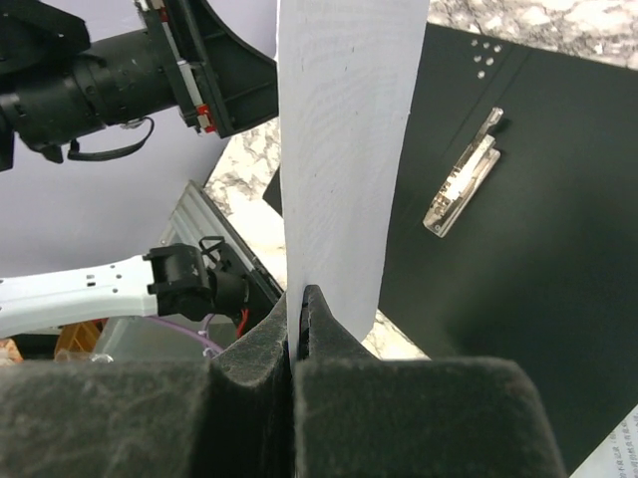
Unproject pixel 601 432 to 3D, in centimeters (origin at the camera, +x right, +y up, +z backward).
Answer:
(20.9, -14.3, -28.8)

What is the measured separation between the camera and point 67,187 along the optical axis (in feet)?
2.122

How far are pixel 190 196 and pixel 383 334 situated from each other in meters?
0.493

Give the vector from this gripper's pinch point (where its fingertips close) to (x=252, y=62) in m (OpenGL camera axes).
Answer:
(-0.042, 0.144, -0.120)

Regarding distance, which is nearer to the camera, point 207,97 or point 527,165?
point 207,97

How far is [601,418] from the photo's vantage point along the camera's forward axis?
0.290 metres

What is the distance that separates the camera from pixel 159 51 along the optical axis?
257mm

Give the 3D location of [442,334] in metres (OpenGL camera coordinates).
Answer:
(0.117, -0.090, -0.381)

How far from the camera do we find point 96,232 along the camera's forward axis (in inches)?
28.30

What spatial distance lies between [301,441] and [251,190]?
2.032 feet

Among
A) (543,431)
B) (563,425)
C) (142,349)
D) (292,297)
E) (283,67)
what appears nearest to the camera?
(543,431)

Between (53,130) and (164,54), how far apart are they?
9.5 centimetres

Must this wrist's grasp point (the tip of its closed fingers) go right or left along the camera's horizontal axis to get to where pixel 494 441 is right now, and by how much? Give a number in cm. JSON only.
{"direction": "right", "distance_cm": 1.9}

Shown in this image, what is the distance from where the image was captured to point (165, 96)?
283 mm

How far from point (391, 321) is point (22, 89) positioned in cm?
36.7

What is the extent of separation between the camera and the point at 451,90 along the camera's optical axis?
0.427 metres

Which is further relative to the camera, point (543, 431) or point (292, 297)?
point (292, 297)

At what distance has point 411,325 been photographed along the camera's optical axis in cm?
40.4

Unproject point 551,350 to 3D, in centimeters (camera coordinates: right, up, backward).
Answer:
(18.9, -8.9, -31.9)

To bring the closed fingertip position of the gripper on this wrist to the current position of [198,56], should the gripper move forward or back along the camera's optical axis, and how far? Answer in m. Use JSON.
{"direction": "forward", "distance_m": 0.093}

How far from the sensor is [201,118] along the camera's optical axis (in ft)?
0.909

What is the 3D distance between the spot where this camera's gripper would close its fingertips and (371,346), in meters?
0.306

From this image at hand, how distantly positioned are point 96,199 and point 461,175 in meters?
0.614

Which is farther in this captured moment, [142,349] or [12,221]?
[142,349]

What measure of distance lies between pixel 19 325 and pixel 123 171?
13.59 inches

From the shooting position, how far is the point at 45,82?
0.830 ft

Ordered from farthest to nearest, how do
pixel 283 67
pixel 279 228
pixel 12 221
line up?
1. pixel 12 221
2. pixel 279 228
3. pixel 283 67
